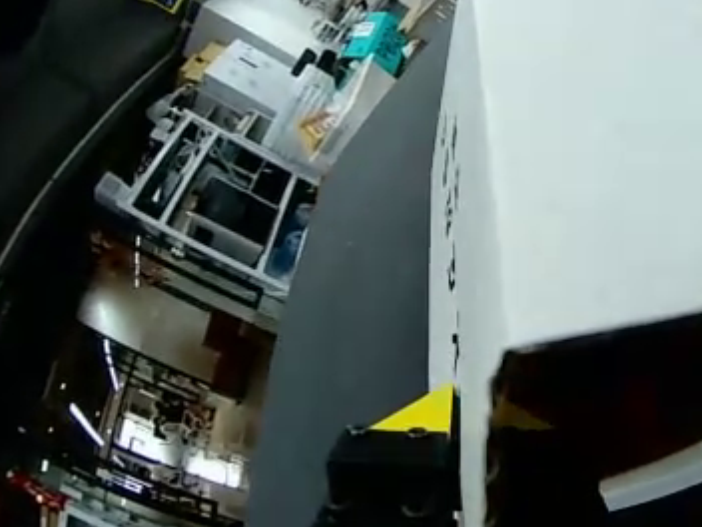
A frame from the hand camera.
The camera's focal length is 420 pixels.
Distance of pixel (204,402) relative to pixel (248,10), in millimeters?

My estimate is 5132 mm.

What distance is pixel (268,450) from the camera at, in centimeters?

It's about 48.1 cm away.

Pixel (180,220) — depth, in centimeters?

Its depth is about 322.5 cm.

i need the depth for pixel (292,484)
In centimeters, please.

Roughly 36.7 cm.

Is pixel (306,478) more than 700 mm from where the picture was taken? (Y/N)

N.

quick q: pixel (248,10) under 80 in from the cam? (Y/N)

N.

